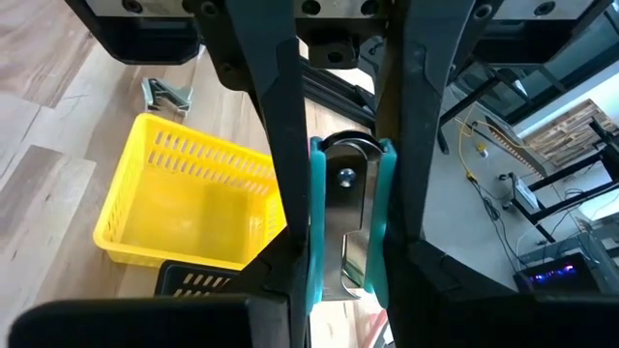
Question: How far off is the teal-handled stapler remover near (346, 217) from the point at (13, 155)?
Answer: 27.3 cm.

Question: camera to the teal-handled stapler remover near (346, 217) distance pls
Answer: 8.4 cm.

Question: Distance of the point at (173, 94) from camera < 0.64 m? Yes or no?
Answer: Yes.

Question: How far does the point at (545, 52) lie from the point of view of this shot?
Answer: 12.6 cm.

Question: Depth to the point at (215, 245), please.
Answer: 28.2 cm.

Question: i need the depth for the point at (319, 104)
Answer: 50.9 cm.

